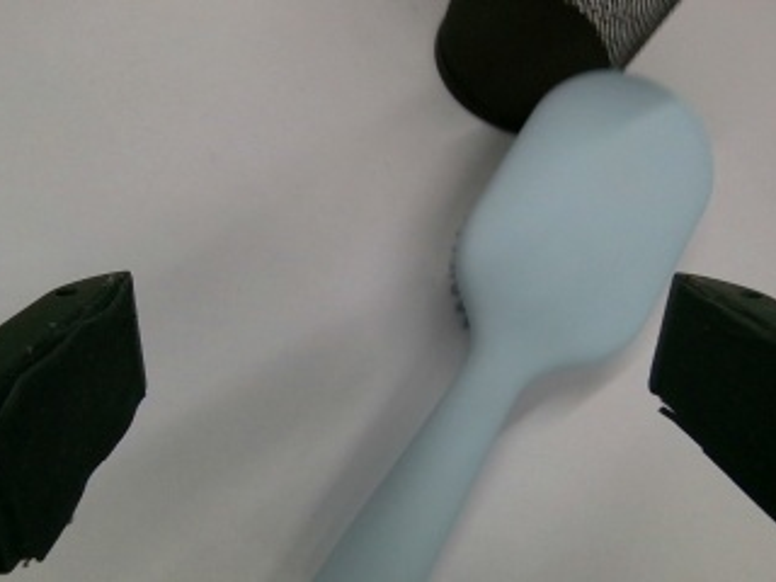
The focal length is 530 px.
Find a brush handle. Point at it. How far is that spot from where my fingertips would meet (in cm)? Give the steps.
Where the fingertips would meet: pixel (410, 300), depth ≈ 11.2 cm
Brush handle: pixel (391, 544), depth ≈ 15.8 cm
Forward = object depth - fingertip depth = 15.8 - 11.2 = 4.6 cm
Right of the fingertips ≈ -0.1 cm
Down from the fingertips ≈ 7.4 cm
Straight-line distance = √(forward² + right² + down²) = √(4.6² + (-0.1)² + 7.4²) = 8.7 cm
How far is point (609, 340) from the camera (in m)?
0.171
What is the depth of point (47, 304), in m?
0.078
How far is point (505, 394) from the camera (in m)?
0.173
